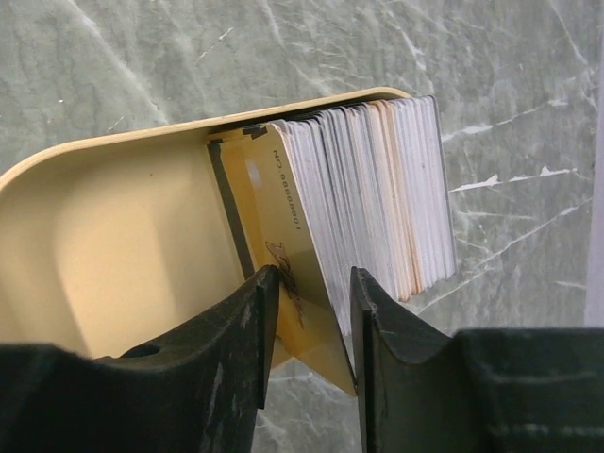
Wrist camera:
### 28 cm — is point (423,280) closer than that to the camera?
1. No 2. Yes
2

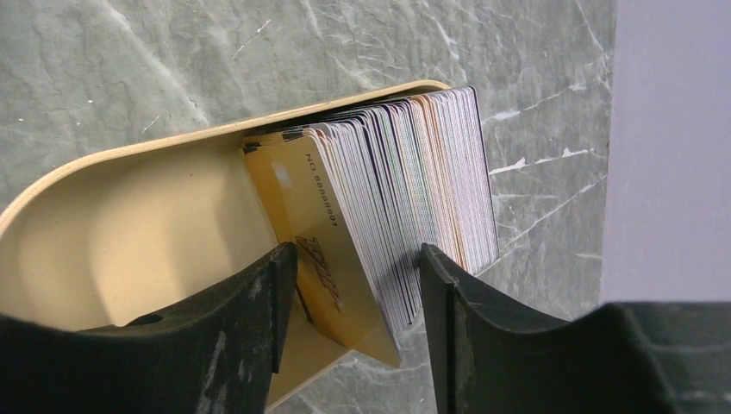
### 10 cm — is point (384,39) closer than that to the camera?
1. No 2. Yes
1

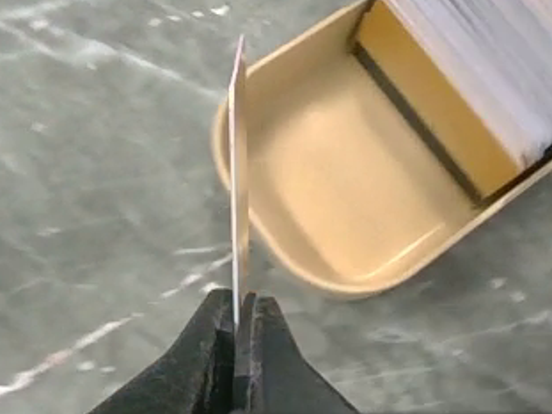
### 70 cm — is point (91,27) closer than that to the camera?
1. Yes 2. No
1

